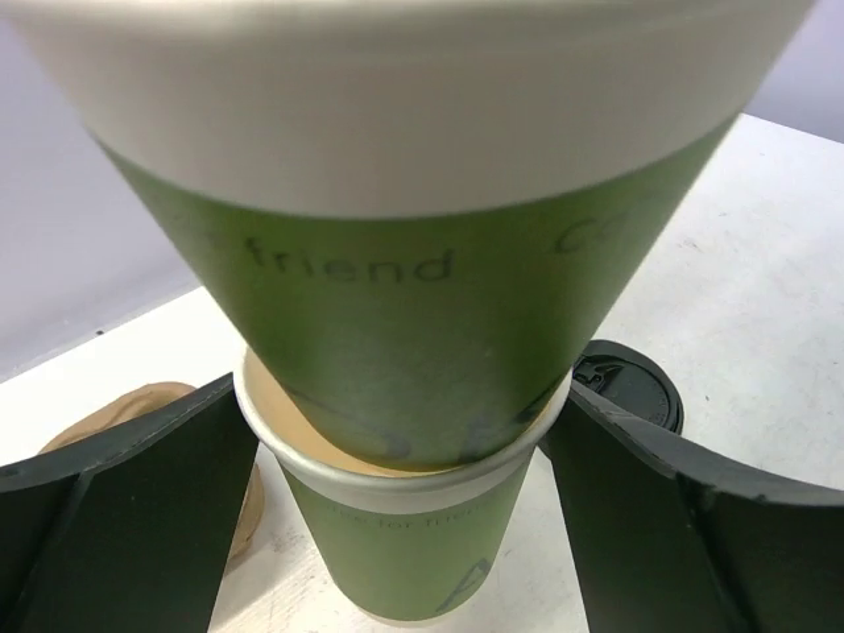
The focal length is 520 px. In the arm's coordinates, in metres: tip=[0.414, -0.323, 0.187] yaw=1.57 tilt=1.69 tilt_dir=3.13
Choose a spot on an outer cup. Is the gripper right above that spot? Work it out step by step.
Outer cup: at (409, 543)
Going straight down, the gripper lands at: (445, 592)
Offset right in the image ≈ 0.003 m
Offset up in the image ≈ -0.045 m, ignoring height (the point only appears above the landing spot because of the viewpoint)
Image right, in the arm's axes = (cos(yaw), sin(yaw)) = (cos(1.57), sin(1.57)) = (0.001, 1.000)
Image up, in the arm's axes = (-sin(yaw), cos(yaw)) = (-1.000, 0.001)
Move = offset right × image right + offset up × image up = 0.003 × (0.001, 1.000) + (-0.045) × (-1.000, 0.001) = (0.045, 0.003) m
New position = tip + move = (0.414, -0.323) + (0.045, 0.003) = (0.459, -0.320) m
Length of the move = √(0.045² + 0.003²) = 0.045 m
Lined up (within 0.02 m)? 0.045 ≥ 0.02, so no
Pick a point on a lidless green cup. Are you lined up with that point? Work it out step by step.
Lidless green cup: at (417, 191)
Going straight down, the gripper lands at: (445, 592)
Offset right in the image ≈ 0.015 m, ignoring height (the point only appears left of the landing spot because of the viewpoint)
Offset up in the image ≈ -0.055 m, ignoring height (the point only appears above the landing spot because of the viewpoint)
Image right, in the arm's axes = (cos(yaw), sin(yaw)) = (cos(1.57), sin(1.57)) = (0.001, 1.000)
Image up, in the arm's axes = (-sin(yaw), cos(yaw)) = (-1.000, 0.001)
Move = offset right × image right + offset up × image up = 0.015 × (0.001, 1.000) + (-0.055) × (-1.000, 0.001) = (0.055, 0.015) m
New position = tip + move = (0.414, -0.323) + (0.055, 0.015) = (0.469, -0.308) m
Length of the move = √(0.055² + 0.015²) = 0.057 m
Lined up (within 0.02 m)? 0.057 ≥ 0.02, so no
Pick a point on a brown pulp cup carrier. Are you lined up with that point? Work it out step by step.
Brown pulp cup carrier: at (148, 398)
Going straight down, the gripper lands at: (445, 592)
Offset right in the image ≈ -0.155 m
Offset up in the image ≈ 0.075 m
Image right, in the arm's axes = (cos(yaw), sin(yaw)) = (cos(1.57), sin(1.57)) = (0.001, 1.000)
Image up, in the arm's axes = (-sin(yaw), cos(yaw)) = (-1.000, 0.001)
Move = offset right × image right + offset up × image up = -0.155 × (0.001, 1.000) + 0.075 × (-1.000, 0.001) = (-0.075, -0.155) m
New position = tip + move = (0.414, -0.323) + (-0.075, -0.155) = (0.339, -0.478) m
Length of the move = √((-0.075)² + (-0.155)²) = 0.172 m
Lined up (within 0.02 m)? 0.172 ≥ 0.02, so no
